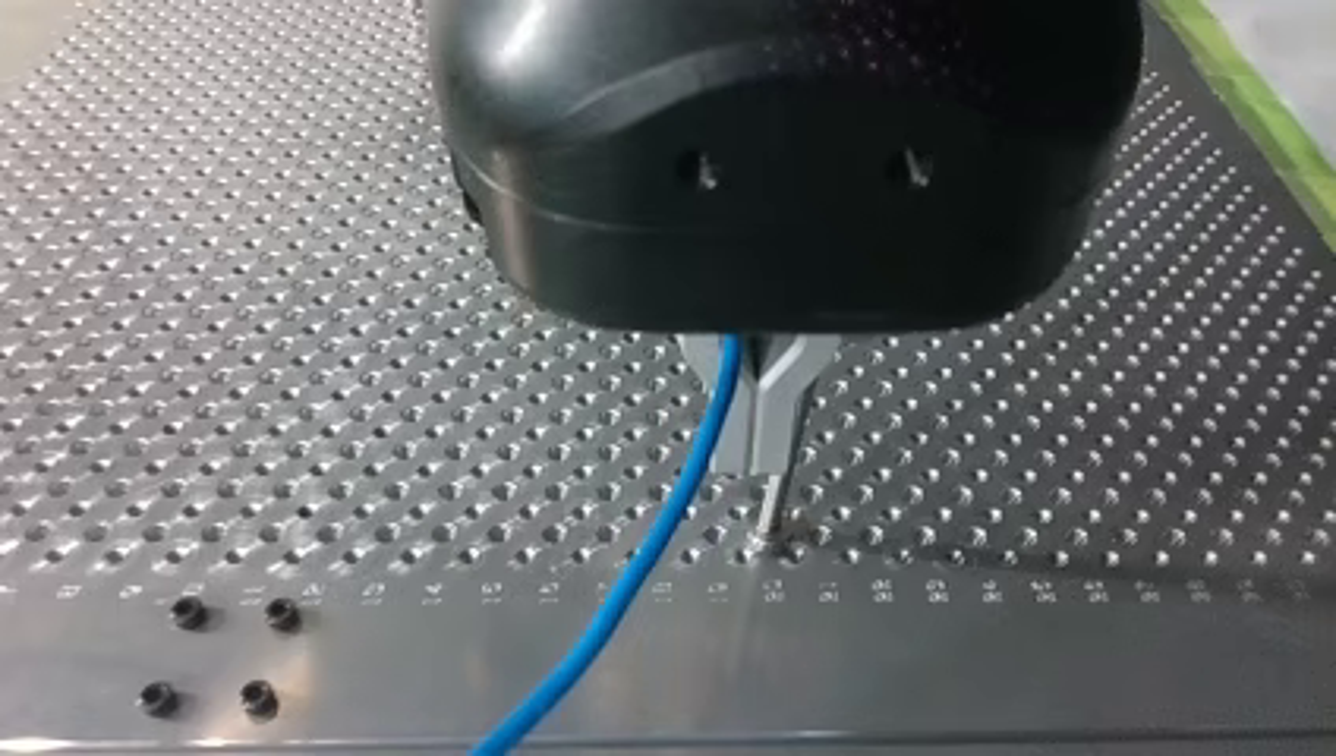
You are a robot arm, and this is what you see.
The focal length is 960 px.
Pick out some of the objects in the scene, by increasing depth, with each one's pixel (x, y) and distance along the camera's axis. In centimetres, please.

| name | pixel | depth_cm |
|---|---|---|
| black screw | [159, 697] | 29.8 |
| black screw | [256, 697] | 30.1 |
| black screw | [190, 612] | 31.8 |
| black screw | [282, 615] | 32.0 |
| green tape | [1280, 137] | 60.6 |

